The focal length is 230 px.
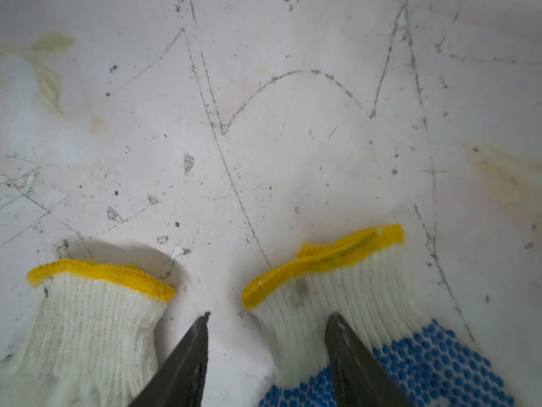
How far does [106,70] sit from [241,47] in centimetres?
7.7

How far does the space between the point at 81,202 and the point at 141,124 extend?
0.177 ft

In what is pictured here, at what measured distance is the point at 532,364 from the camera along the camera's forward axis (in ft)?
0.33

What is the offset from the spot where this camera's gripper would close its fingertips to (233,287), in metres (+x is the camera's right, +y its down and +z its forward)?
(-0.017, -0.009, 0.019)

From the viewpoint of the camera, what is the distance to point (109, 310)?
0.11m

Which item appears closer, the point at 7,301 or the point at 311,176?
the point at 311,176

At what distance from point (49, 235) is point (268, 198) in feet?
0.42

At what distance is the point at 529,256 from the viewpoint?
0.10m

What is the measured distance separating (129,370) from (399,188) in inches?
5.99

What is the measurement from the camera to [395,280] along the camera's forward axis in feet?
0.33

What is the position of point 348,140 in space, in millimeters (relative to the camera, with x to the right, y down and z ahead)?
(36, -28, 108)

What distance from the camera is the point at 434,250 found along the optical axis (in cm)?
10.4

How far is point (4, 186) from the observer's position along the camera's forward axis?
0.433ft

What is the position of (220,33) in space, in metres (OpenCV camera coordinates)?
(-0.026, -0.082, 0.115)

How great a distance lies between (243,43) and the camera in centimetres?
11.4

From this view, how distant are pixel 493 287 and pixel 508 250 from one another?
1.6 centimetres

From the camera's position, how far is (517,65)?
9.9 cm

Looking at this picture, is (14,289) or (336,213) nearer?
(336,213)

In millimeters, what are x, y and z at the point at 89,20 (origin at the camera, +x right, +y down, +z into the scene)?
(-103, -96, 124)

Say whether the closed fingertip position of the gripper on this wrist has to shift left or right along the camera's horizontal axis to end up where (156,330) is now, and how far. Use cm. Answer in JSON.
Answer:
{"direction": "left", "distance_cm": 5.9}

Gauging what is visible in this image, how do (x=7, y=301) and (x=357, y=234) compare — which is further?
(x=7, y=301)

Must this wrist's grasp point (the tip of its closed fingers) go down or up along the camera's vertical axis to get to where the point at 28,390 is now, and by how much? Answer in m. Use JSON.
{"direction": "down", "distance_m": 0.041}

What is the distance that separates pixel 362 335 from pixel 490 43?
0.13 m

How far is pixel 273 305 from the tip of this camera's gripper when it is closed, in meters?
0.009

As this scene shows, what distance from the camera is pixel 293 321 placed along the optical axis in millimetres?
101
